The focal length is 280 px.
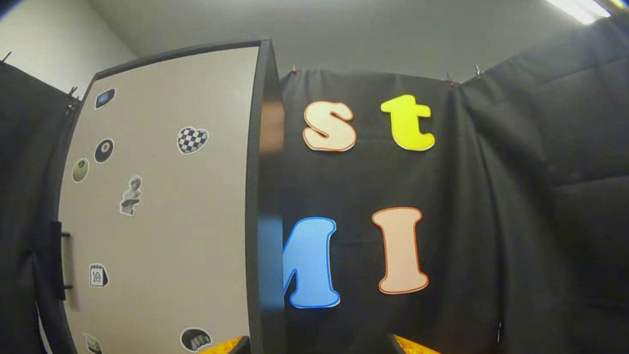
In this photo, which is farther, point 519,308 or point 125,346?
point 519,308

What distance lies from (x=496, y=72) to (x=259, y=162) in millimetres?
960

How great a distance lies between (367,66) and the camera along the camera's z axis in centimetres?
118.5

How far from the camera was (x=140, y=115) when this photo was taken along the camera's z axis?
395mm

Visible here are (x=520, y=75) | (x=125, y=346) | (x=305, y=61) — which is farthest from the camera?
(x=305, y=61)

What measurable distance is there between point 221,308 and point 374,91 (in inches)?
38.94

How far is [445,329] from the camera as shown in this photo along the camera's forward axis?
672 mm

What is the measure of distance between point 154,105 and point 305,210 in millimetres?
564

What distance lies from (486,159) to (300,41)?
105.8 centimetres

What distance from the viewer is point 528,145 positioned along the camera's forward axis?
2.117ft

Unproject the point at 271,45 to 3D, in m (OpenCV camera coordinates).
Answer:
(-0.084, -0.307, 0.493)

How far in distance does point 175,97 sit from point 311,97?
661 mm

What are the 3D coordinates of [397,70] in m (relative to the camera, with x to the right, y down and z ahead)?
(0.374, -0.577, 1.149)

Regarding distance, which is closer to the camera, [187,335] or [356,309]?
[187,335]

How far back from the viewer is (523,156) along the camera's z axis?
0.661 m

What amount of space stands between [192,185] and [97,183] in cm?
18.3

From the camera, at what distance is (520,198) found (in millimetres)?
653

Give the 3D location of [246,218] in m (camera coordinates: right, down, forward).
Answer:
(-0.094, 0.063, 0.365)

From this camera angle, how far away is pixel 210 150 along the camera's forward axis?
0.391m

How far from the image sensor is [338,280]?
0.759 metres

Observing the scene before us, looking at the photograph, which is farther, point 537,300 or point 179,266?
point 537,300

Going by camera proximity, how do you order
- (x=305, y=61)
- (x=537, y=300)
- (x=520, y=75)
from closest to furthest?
(x=537, y=300)
(x=520, y=75)
(x=305, y=61)

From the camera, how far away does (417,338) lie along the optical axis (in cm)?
68.1
